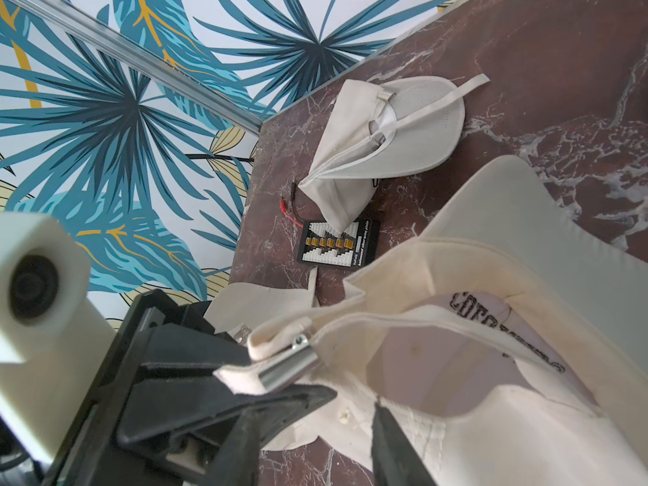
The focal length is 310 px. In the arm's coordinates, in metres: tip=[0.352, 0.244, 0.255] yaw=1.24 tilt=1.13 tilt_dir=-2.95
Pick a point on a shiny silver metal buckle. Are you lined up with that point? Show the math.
Shiny silver metal buckle: at (290, 359)
Spot straight below the gripper: (537, 411)
Gap right in the picture: about -0.014 m
Gap up in the picture: about 0.019 m
Picture right, in the arm's axes = (cos(yaw), sin(yaw)) = (cos(1.24), sin(1.24)) = (0.325, 0.946)
Picture up, in the arm's axes = (-sin(yaw), cos(yaw)) = (-0.946, 0.325)
Move = gap right * picture right + gap up * picture up = -0.014 * (0.325, 0.946) + 0.019 * (-0.946, 0.325) = (-0.023, -0.007) m
Goal = tip + move = (0.352, 0.244) + (-0.023, -0.007) = (0.329, 0.237) m
Distance to move = sqrt((-0.023)^2 + (-0.007)^2) = 0.024 m
Lined up (within 0.02 m)? 0.024 >= 0.02, so no
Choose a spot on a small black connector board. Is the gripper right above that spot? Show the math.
Small black connector board: at (337, 247)
Spot straight below the gripper: (537, 411)
Gap right in the picture: about -0.188 m
Gap up in the picture: about 0.192 m
Picture right, in the arm's axes = (cos(yaw), sin(yaw)) = (cos(1.24), sin(1.24)) = (0.325, 0.946)
Picture up, in the arm's axes = (-sin(yaw), cos(yaw)) = (-0.946, 0.325)
Move = gap right * picture right + gap up * picture up = -0.188 * (0.325, 0.946) + 0.192 * (-0.946, 0.325) = (-0.243, -0.115) m
Goal = tip + move = (0.352, 0.244) + (-0.243, -0.115) = (0.109, 0.129) m
Distance to move = sqrt((-0.243)^2 + (-0.115)^2) = 0.269 m
Lined up (within 0.02 m)? 0.269 >= 0.02, so no
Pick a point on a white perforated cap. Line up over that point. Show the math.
White perforated cap: at (394, 126)
Spot straight below the gripper: (537, 411)
Gap right in the picture: about -0.063 m
Gap up in the picture: about 0.295 m
Picture right, in the arm's axes = (cos(yaw), sin(yaw)) = (cos(1.24), sin(1.24)) = (0.325, 0.946)
Picture up, in the arm's axes = (-sin(yaw), cos(yaw)) = (-0.946, 0.325)
Move = gap right * picture right + gap up * picture up = -0.063 * (0.325, 0.946) + 0.295 * (-0.946, 0.325) = (-0.300, 0.036) m
Goal = tip + move = (0.352, 0.244) + (-0.300, 0.036) = (0.052, 0.280) m
Distance to move = sqrt((-0.300)^2 + 0.036^2) = 0.302 m
Lined up before the move (within 0.02 m)? 0.302 >= 0.02, so no
